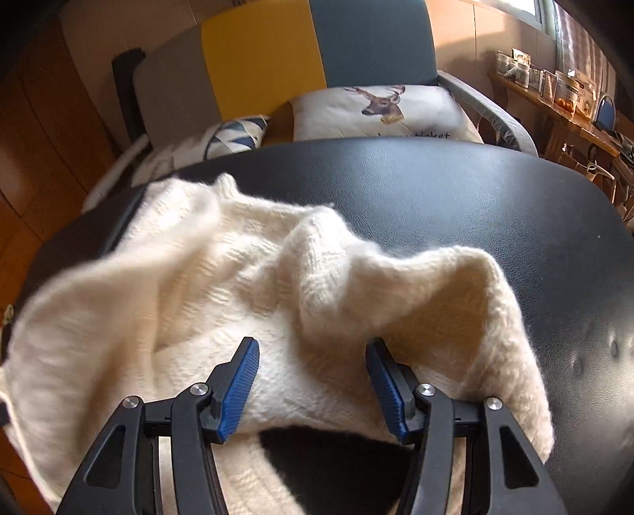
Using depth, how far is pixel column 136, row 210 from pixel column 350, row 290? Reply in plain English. As the crow flies, pixel column 136, row 210 to pixel column 350, row 290 is 39.3 cm.
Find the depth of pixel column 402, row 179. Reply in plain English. The depth of pixel column 402, row 179 is 23.3 cm.
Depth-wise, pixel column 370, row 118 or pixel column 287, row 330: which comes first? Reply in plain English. Of pixel column 287, row 330 and pixel column 370, row 118, the one nearer the lens is pixel column 287, row 330.
